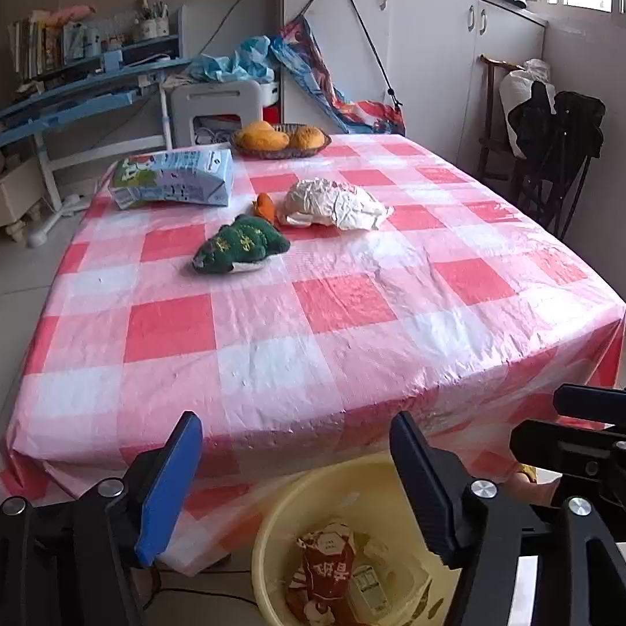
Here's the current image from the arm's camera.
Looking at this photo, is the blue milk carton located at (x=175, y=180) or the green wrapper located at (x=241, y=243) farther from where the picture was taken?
blue milk carton
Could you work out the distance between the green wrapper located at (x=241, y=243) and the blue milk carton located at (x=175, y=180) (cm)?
13.3
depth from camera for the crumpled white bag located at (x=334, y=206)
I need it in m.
0.288
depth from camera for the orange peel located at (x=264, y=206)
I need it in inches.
12.1
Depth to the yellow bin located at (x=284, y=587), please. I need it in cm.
40.2
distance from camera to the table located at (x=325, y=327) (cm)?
21.3
